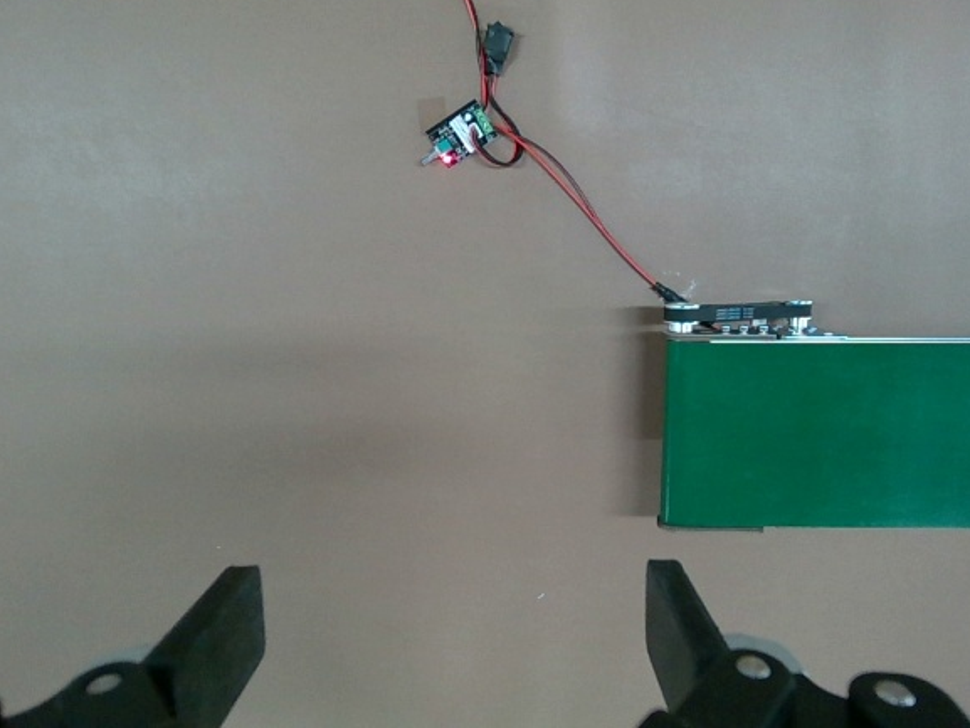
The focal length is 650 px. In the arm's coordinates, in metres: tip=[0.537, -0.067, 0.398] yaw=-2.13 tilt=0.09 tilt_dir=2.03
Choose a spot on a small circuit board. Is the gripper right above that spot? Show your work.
Small circuit board: pixel (454, 138)
Going straight down, the gripper lands at: (508, 328)
Gap right in the picture ≈ -0.042 m
Gap up in the picture ≈ 0.159 m
Picture right, in the arm's axes = (cos(yaw), sin(yaw)) = (cos(-2.13), sin(-2.13)) = (-0.531, -0.848)
Picture up, in the arm's axes = (-sin(yaw), cos(yaw)) = (0.848, -0.531)
Move = gap right · picture right + gap up · picture up = -0.042 · (-0.531, -0.848) + 0.159 · (0.848, -0.531) = (0.157, -0.049) m
Goal = tip + move = (0.537, -0.067) + (0.157, -0.049) = (0.694, -0.116) m
Length of the move = √(0.157² + (-0.049)²) = 0.164 m
Lined up (within 0.02 m)? 0.164 ≥ 0.02, so no
